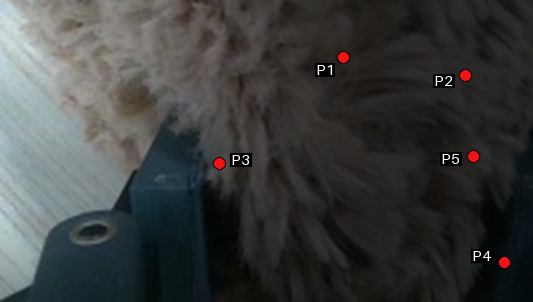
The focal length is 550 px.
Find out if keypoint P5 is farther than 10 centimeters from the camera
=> No.
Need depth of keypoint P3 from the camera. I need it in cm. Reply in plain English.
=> The camera is separated from keypoint P3 by 7.9 centimeters.
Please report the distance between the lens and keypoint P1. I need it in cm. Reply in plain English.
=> The camera is separated from keypoint P1 by 7.2 centimeters.
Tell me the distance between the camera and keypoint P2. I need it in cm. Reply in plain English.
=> Keypoint P2 has a depth from the camera of 7.1 centimeters.
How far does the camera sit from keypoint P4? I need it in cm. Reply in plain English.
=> The depth at keypoint P4 is 7.6 centimeters.
